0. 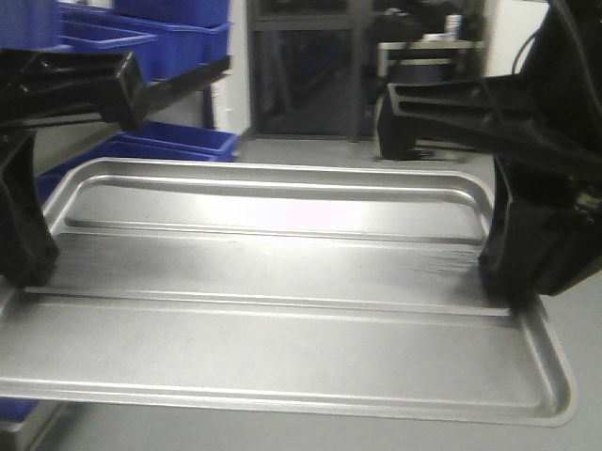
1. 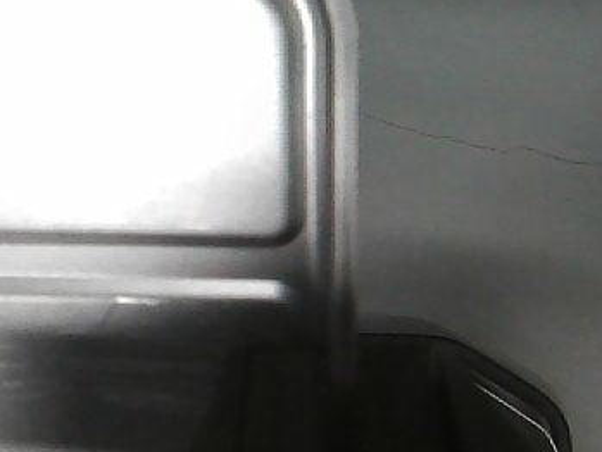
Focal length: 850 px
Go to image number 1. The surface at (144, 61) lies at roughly 11 cm from the camera.
